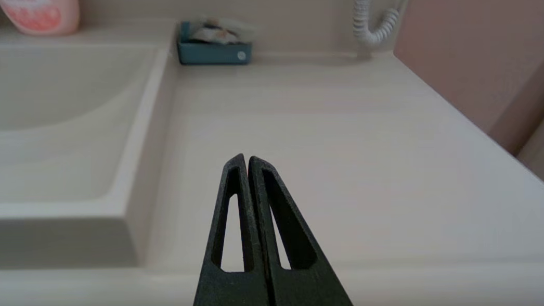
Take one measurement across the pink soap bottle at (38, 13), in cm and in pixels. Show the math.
True size ≈ 10.4 cm
Opposite edges: (5, 13), (79, 13)
Size in pixels = 79 - 5 = 74 px
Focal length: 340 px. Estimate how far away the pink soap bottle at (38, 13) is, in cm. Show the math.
Depth = focal length × true size / size in pixels = 340 × 10.4 / 74 = 47.8 cm
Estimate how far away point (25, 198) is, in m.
0.372
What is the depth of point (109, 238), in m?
0.228
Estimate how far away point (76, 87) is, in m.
0.474
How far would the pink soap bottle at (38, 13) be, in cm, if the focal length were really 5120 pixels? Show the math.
Depth = focal length × true size / size in pixels = 5120 × 10.4 / 74 = 719.6 cm
